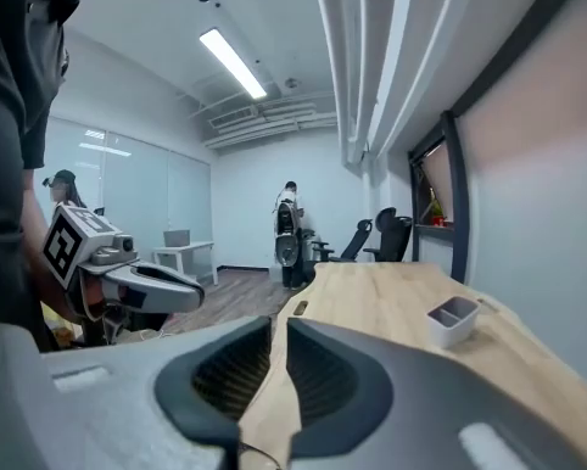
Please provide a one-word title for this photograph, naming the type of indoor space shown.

Office

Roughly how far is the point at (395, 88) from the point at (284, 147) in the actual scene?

2.51 m.

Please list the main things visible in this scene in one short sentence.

The view includes gripper jaws, a wooden table with a small open container, black office chairs, people, a handheld device with a black-and-white marker, and a ceiling light.

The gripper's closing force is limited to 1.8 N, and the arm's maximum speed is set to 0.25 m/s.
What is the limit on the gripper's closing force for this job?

1.8 N

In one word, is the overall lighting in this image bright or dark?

Bright

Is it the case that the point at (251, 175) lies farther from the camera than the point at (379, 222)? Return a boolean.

True

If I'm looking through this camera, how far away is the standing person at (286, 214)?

2.49 m.

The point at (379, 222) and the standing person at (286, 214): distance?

1.40 m.

